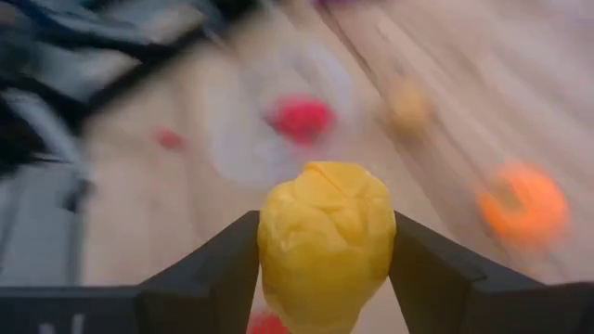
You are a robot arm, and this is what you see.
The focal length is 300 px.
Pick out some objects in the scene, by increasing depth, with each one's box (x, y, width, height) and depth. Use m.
yellow object: [258, 161, 138, 173], 0.083 m
orange round object: [477, 164, 91, 83], 0.214 m
yellow object: [386, 78, 46, 57], 0.298 m
red object: [269, 96, 66, 48], 0.334 m
clear plastic bowl: [206, 40, 151, 148], 0.397 m
red object: [155, 128, 28, 21], 0.452 m

